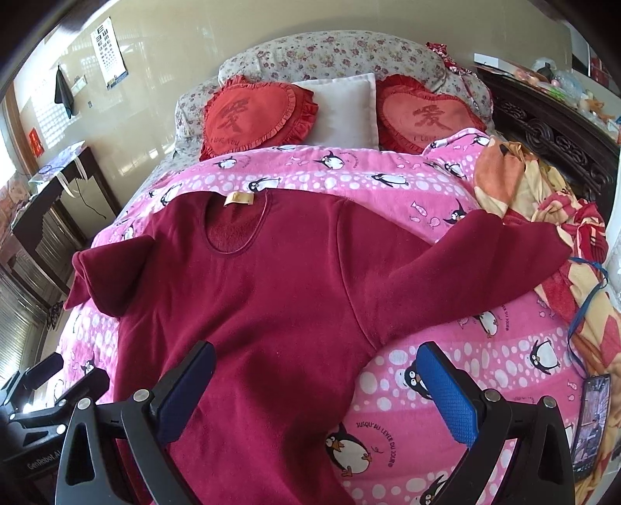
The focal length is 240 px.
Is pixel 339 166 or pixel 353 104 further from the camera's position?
pixel 353 104

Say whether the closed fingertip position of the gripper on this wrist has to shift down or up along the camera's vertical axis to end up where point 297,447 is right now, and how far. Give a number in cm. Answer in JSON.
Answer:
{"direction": "down", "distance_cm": 11.3}

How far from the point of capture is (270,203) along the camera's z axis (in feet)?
1.014

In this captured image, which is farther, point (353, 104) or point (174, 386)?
point (353, 104)

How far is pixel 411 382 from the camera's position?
0.669ft

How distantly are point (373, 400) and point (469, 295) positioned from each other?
147 mm

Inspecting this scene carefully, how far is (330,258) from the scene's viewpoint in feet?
0.847

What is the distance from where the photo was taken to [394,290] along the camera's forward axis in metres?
0.224

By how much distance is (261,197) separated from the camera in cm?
32.5

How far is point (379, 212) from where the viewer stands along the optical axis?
0.290m

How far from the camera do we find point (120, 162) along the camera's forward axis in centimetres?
109.0

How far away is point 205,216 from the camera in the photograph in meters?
0.318

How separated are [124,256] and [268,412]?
0.949ft

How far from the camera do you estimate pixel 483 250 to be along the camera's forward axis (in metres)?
0.212

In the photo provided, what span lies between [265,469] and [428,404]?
16.4cm

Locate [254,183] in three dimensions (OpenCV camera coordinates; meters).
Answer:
(-0.094, -0.149, 0.361)

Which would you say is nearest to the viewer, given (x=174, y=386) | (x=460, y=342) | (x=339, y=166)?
(x=174, y=386)

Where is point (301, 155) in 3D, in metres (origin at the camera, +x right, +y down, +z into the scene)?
(-0.020, -0.218, 0.396)

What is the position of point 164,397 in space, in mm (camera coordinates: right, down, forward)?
(-51, 42, 63)

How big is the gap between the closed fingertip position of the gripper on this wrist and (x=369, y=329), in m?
0.109

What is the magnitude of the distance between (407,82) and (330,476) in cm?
104.1

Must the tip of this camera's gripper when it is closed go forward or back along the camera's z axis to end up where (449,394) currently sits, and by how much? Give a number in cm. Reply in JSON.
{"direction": "back", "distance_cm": 5.5}

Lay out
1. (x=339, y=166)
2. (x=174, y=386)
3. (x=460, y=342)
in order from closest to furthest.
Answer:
(x=174, y=386) → (x=460, y=342) → (x=339, y=166)

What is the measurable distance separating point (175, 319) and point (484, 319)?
1.282 ft

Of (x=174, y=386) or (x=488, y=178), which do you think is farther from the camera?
(x=488, y=178)

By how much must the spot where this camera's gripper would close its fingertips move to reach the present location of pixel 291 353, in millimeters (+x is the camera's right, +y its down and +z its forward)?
(-22, 41, 103)

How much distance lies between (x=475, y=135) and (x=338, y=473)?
61.6 cm
